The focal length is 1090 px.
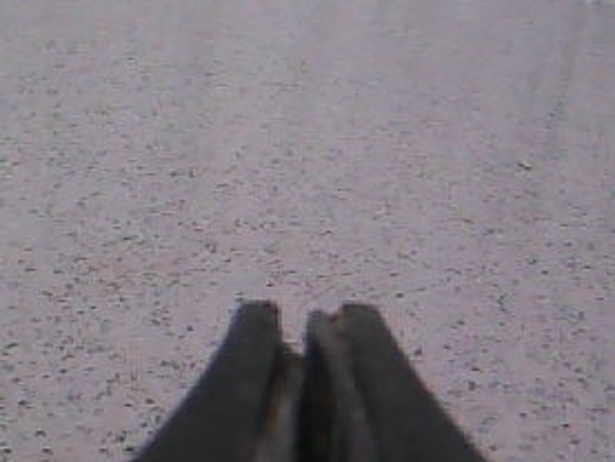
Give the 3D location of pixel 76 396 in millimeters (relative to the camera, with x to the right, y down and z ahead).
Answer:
(-59, 42, 284)

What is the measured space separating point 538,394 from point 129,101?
25.6cm

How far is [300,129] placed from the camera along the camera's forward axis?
0.474 metres

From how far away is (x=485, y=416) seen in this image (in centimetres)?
29.1

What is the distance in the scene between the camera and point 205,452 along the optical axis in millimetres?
87

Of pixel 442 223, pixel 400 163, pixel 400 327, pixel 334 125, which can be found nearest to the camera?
pixel 400 327

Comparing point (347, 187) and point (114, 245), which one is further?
point (347, 187)

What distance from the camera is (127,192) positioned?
39.9cm

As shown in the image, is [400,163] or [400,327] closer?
[400,327]

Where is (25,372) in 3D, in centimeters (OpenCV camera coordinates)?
(-7.4, 3.7, 29.2)

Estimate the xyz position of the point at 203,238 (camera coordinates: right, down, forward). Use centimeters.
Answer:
(-3.5, 0.2, 36.9)

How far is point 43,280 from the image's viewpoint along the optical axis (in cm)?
33.6

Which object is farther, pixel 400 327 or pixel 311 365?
pixel 400 327

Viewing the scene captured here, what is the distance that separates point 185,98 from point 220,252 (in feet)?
0.503

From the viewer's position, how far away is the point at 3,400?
0.921 ft

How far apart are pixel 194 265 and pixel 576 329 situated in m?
0.121

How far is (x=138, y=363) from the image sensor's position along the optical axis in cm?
30.0

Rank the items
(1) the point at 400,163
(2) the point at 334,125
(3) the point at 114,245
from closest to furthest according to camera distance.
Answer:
(3) the point at 114,245 → (1) the point at 400,163 → (2) the point at 334,125

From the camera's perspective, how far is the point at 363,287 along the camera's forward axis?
34.9 cm

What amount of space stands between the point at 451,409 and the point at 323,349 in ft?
0.618

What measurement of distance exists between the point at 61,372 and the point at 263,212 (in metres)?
0.119

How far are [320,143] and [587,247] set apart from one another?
125 millimetres

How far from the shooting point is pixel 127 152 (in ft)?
1.423
